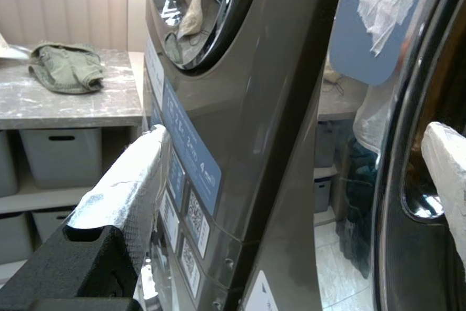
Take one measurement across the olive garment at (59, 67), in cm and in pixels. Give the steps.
Real size ≈ 25.5 cm
Endpoints: (29, 64), (103, 73)
Size in pixels = √((103 - 29)² + (73 - 64)²) = 75 px
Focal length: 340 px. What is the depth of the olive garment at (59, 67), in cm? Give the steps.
Distance = focal length · real size / size in pixels = 340 · 25.5 / 75 = 115.6 cm
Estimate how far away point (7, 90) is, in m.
1.089
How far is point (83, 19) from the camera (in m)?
1.372
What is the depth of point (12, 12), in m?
1.264
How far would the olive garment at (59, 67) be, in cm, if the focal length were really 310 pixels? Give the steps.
Distance = focal length · real size / size in pixels = 310 · 25.5 / 75 = 105.4 cm
